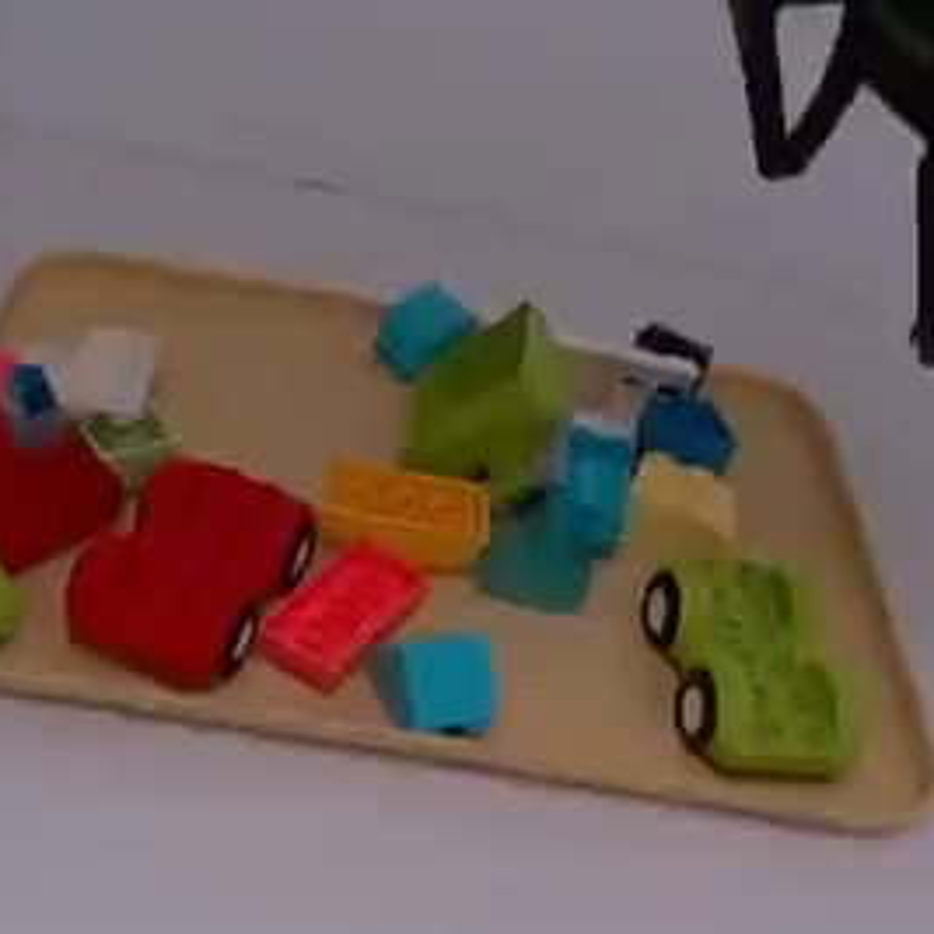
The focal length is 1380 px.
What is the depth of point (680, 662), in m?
0.494
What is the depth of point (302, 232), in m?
0.717
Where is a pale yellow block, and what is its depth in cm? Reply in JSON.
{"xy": [683, 508], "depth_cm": 55.4}
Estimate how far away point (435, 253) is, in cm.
72.6
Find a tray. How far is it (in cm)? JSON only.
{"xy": [274, 386], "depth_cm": 59.8}
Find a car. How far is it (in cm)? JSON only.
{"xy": [173, 589], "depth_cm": 45.7}
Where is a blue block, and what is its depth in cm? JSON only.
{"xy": [435, 683], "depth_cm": 45.1}
